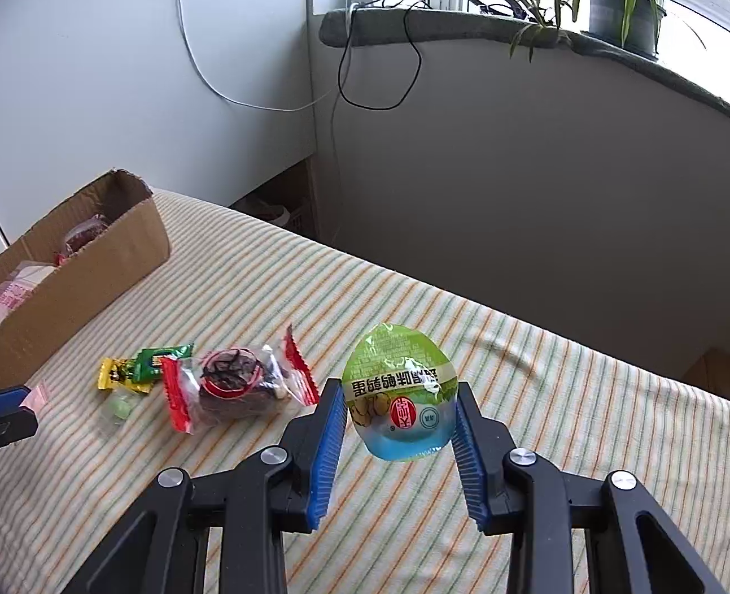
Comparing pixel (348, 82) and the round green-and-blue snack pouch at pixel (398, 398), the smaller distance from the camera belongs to the round green-and-blue snack pouch at pixel (398, 398).
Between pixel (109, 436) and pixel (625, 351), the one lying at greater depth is pixel (625, 351).
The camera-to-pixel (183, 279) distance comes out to two hundred fifty-nine millimetres.
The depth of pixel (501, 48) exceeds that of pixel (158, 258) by one hundred fourteen millimetres.
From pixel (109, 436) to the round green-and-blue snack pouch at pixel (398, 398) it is one hundred ninety-three millimetres.
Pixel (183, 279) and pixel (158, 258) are forty-three millimetres apart.
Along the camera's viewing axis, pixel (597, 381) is one hundred seventy-seven millimetres out.
